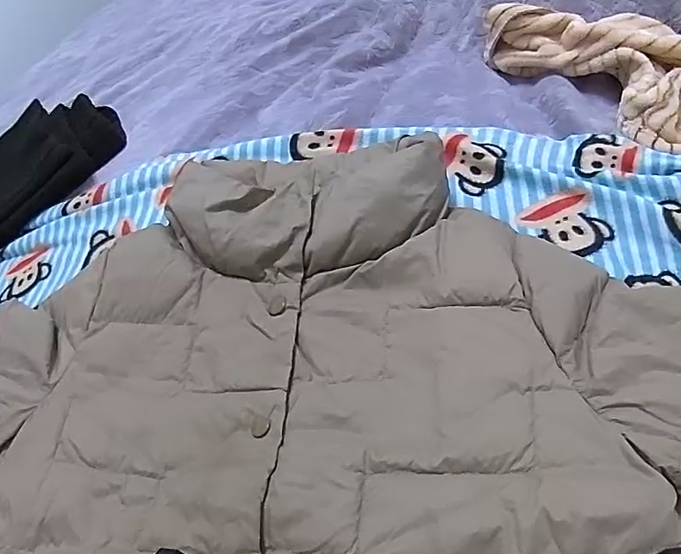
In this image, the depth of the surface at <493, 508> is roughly 26.4 centimetres.
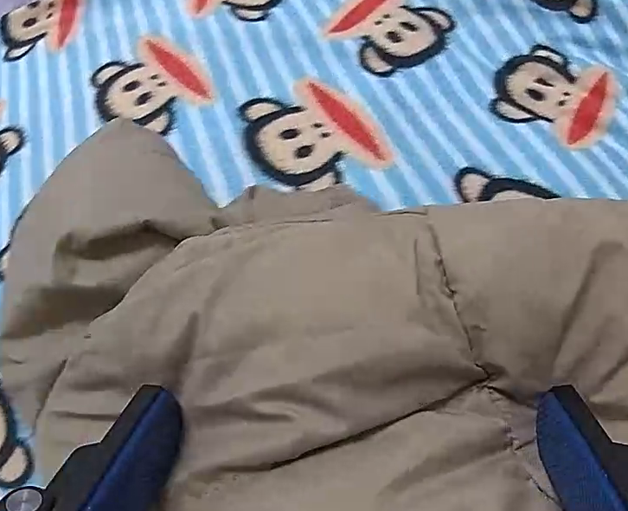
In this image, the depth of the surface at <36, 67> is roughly 31.3 centimetres.
